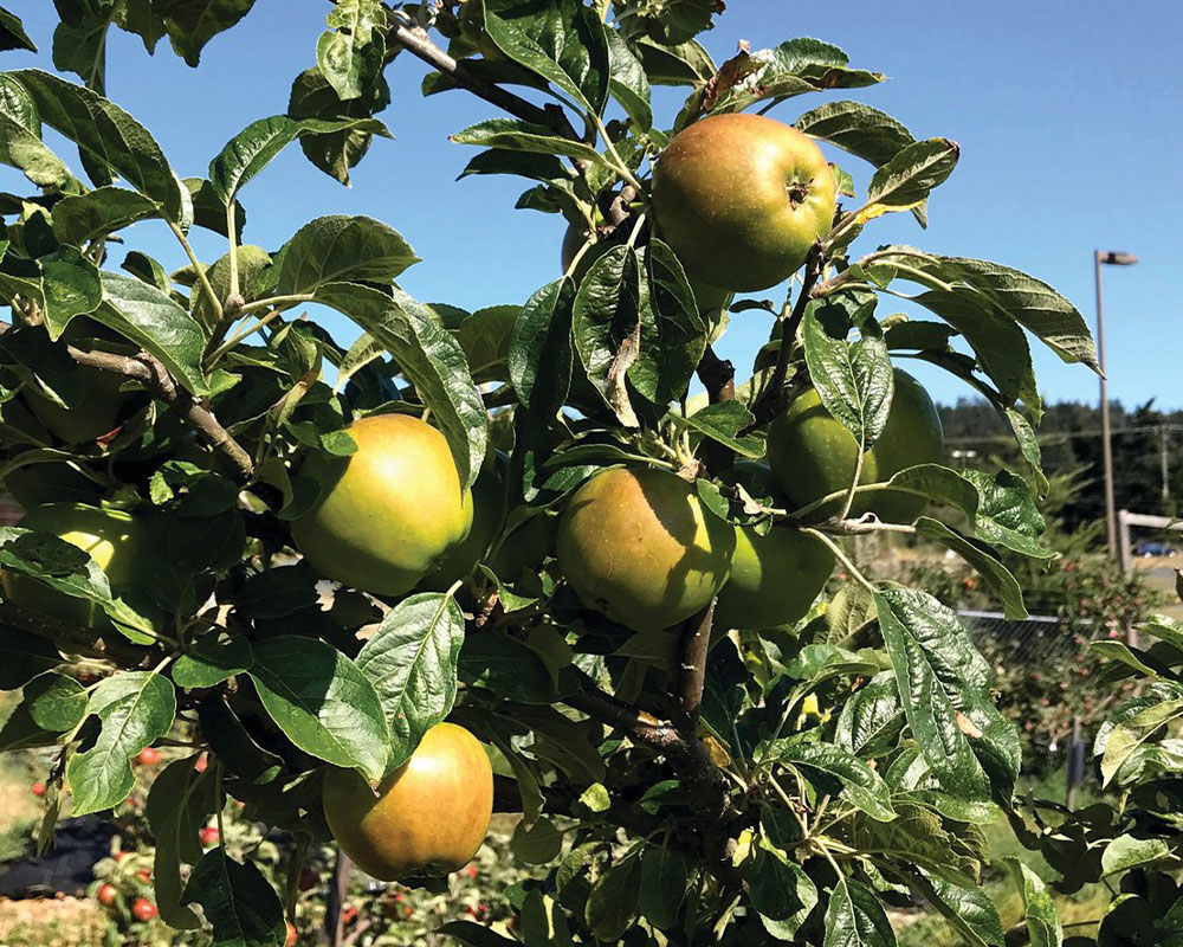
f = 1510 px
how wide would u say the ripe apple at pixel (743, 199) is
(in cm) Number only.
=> 7.5
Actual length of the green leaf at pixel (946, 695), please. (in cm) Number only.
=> 9.5
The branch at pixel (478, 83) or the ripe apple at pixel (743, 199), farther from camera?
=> branch
